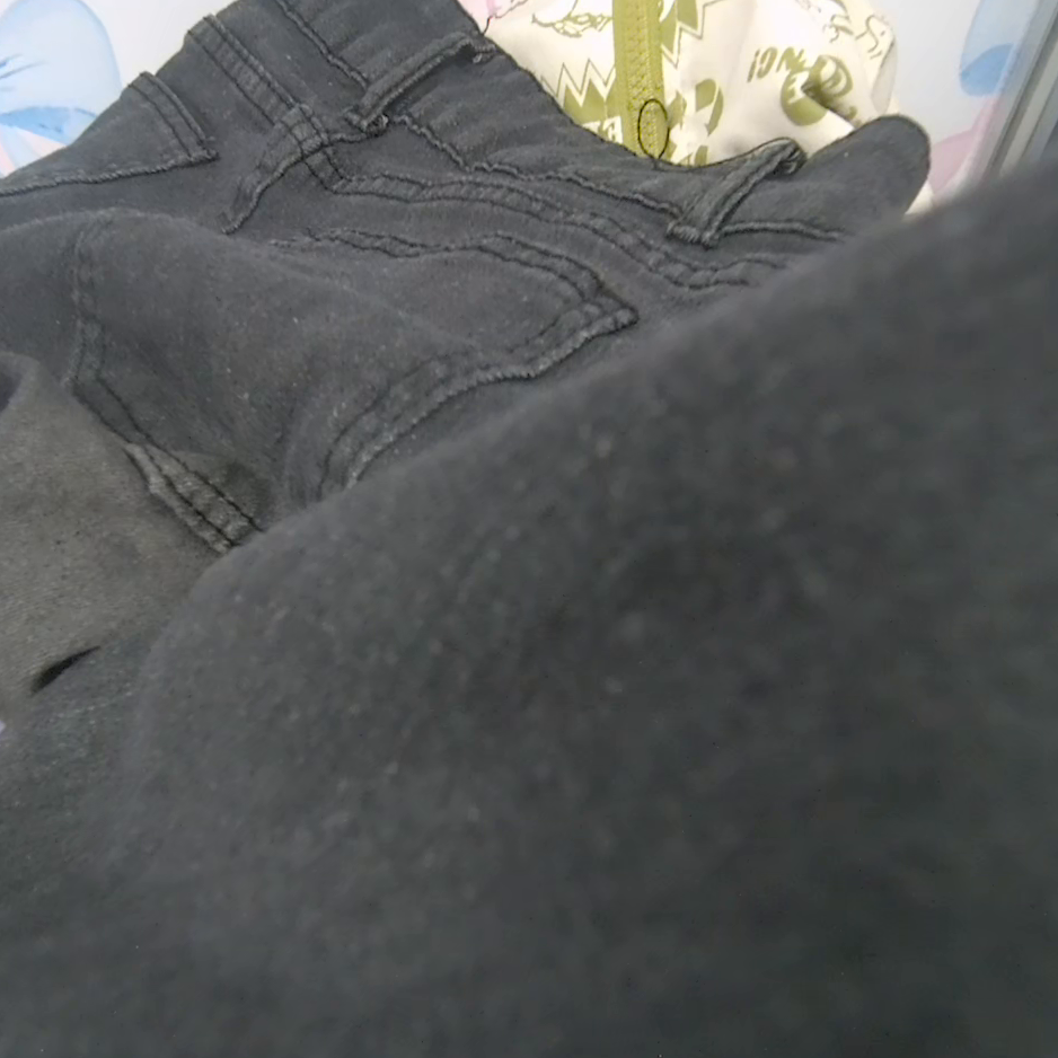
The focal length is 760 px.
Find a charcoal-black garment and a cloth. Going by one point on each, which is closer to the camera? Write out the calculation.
Charcoal-black garment: at (76, 431), depth ≈ 15.3 cm
Cloth: at (744, 51), depth ≈ 23.8 cm
Comparison: 15.3 < 23.8
Closer: charcoal-black garment
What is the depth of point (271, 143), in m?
0.264
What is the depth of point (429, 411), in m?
0.130
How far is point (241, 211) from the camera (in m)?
0.248
